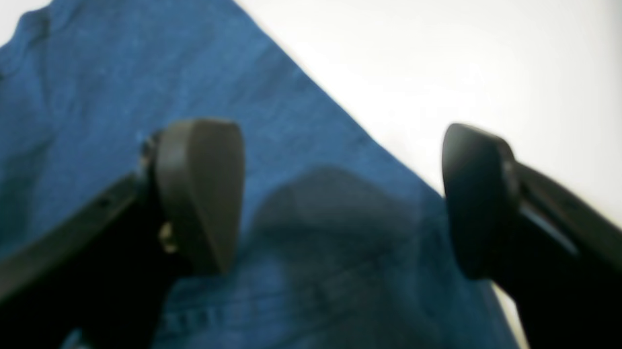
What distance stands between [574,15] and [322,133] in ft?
0.345

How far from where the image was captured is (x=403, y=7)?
14.4cm

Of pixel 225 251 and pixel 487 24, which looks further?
pixel 487 24

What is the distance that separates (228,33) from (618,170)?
153 mm

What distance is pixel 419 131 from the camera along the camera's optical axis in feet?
0.428

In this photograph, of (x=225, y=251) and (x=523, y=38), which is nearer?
(x=225, y=251)

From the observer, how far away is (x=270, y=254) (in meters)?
0.128

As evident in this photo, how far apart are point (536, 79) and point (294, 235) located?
0.339 ft

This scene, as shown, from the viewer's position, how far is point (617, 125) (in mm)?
118

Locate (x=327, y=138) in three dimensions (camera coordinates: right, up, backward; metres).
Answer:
(0.007, 0.013, -0.137)

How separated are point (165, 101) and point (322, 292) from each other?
89 millimetres

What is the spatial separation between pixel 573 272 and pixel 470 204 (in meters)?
0.028

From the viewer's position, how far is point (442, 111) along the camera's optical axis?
13.1 cm

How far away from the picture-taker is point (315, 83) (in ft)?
0.468

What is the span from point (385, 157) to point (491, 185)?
57 millimetres

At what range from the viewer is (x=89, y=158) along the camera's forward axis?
0.129 metres

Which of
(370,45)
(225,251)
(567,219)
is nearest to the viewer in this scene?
(567,219)

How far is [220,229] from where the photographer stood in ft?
0.289

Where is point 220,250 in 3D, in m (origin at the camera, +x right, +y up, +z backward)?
(-0.021, -0.018, -0.087)

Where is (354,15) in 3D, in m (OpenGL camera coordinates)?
(0.018, 0.064, -0.148)

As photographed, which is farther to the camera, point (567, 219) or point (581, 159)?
point (581, 159)

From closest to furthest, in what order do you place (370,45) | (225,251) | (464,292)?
(225,251) < (464,292) < (370,45)

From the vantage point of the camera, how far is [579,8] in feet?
0.430
